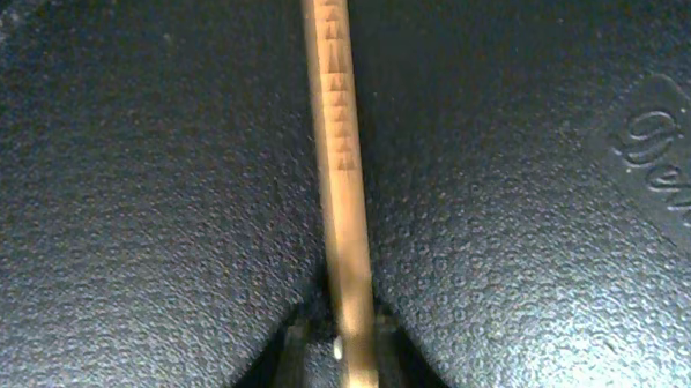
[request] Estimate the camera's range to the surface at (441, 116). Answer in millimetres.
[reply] 93
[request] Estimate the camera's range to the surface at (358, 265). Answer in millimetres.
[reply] 92
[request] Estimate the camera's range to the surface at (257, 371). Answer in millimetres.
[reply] 62
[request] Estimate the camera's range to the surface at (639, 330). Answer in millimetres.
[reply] 99
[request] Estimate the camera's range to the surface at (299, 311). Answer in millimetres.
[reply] 98
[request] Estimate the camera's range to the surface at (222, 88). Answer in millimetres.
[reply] 92
